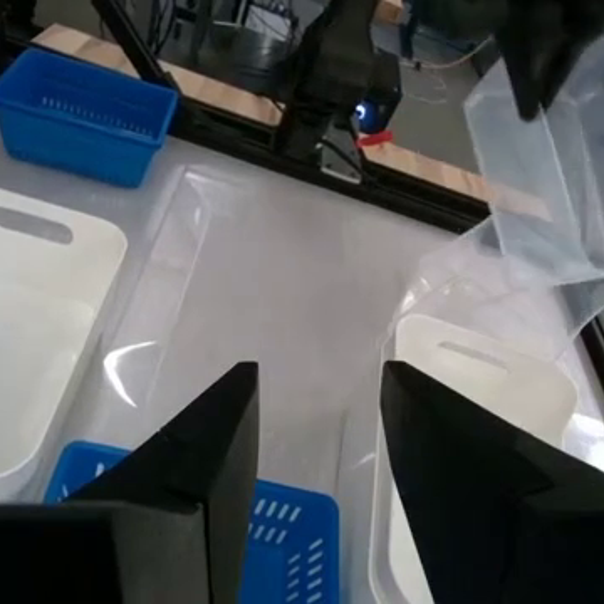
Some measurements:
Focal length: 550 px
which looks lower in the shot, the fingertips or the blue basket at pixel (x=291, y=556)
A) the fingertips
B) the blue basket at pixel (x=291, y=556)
B) the blue basket at pixel (x=291, y=556)
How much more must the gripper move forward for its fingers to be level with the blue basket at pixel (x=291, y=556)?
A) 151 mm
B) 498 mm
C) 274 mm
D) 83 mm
A) 151 mm
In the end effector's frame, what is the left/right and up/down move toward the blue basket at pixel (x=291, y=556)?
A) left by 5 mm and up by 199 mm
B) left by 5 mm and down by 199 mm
B) left by 5 mm and down by 199 mm
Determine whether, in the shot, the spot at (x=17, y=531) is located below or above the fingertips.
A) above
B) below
B) below
